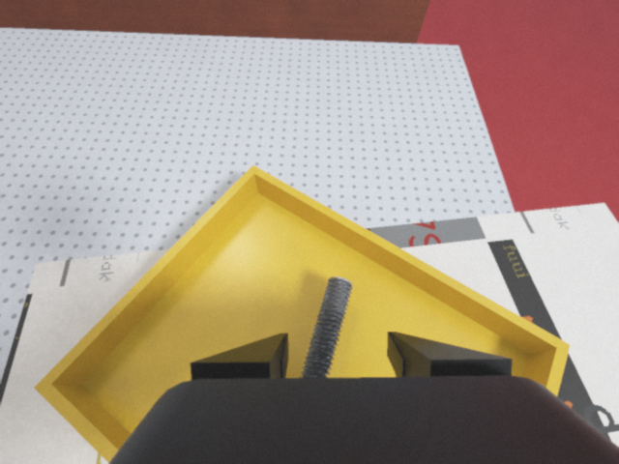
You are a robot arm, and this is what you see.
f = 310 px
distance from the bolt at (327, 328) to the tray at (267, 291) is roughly 5.3 cm
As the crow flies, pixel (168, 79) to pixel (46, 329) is 23.9 cm.
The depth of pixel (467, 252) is 22.6 cm.
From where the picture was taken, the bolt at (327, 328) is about 17.0 cm away.
